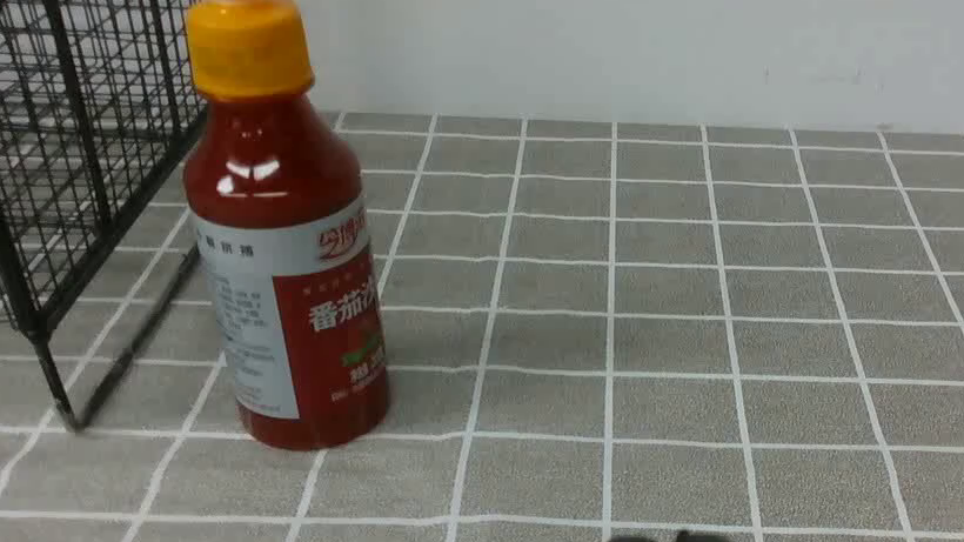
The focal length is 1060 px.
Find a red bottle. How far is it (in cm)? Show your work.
Location: (287, 274)
Opposite edges: (186, 193), (354, 154)
Size in the image = √((354 - 186)² + (193 - 154)²) = 172 px
Real size ≈ 5.1 cm
Depth = focal length · real size / size in the image = 1060 · 5.1 / 172 = 31.4 cm
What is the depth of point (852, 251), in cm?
51.8
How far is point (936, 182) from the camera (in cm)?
58.2
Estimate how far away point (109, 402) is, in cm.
39.2
